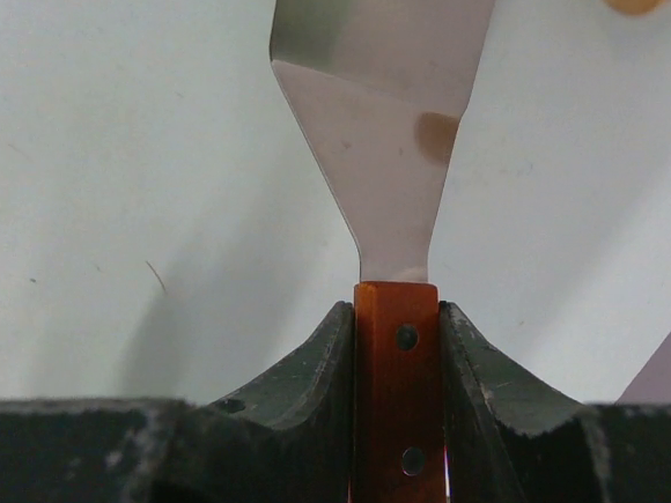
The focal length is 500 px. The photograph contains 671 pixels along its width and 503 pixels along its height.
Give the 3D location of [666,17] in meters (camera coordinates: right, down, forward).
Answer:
(0.139, -0.099, 0.192)

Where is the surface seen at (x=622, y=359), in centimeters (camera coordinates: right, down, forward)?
(17.3, 6.5, 27.9)

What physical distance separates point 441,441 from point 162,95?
135 mm

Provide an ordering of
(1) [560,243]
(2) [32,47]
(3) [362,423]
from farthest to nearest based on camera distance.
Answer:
(1) [560,243], (2) [32,47], (3) [362,423]

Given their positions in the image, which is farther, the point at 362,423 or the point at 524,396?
the point at 362,423

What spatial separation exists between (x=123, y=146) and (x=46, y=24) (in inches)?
1.50

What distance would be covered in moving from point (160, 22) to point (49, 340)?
0.119 metres

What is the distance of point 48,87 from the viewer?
16.0 cm

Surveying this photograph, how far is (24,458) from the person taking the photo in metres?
0.032

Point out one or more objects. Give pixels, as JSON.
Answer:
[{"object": "spatula", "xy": [392, 148]}]

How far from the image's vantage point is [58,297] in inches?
7.40

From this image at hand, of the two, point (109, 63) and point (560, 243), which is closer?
point (109, 63)

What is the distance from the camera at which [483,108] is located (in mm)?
192

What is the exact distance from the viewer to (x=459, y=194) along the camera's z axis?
0.676 ft

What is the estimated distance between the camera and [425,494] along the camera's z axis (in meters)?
0.105

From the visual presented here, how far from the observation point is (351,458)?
0.106 metres

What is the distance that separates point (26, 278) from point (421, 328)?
0.467ft

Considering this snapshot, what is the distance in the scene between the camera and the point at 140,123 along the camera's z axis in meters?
0.169
